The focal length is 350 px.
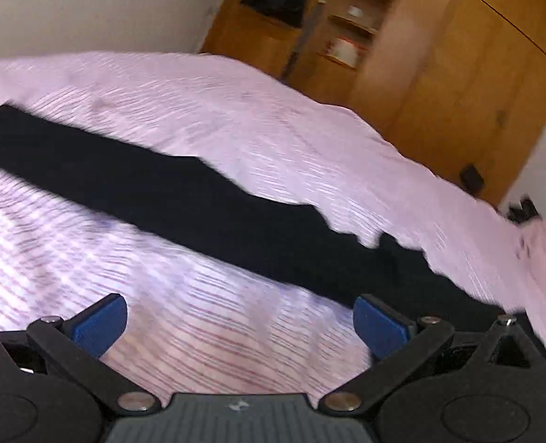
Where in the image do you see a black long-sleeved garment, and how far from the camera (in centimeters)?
(193, 199), 30.9 centimeters

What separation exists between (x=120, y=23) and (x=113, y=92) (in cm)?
216.4

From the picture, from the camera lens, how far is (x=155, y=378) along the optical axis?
164mm

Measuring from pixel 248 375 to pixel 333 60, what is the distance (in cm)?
304.1

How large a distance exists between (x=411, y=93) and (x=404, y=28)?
0.546 metres

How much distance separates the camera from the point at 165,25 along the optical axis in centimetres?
255.2

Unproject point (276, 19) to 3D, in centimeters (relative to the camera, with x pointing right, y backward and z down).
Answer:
(7.7, -303.6, -200.1)

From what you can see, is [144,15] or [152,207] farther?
[144,15]

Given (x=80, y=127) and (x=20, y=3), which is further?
(x=20, y=3)

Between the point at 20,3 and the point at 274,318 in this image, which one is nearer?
the point at 274,318

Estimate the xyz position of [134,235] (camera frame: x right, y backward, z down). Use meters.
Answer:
(-0.102, -0.244, 0.011)

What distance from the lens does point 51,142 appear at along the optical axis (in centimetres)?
27.7

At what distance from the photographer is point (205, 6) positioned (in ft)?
9.682

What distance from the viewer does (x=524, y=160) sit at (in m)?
2.521

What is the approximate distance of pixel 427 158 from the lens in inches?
106.96

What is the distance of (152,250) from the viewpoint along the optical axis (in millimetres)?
239

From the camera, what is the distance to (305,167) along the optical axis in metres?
0.499

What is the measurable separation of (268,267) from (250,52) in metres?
3.437
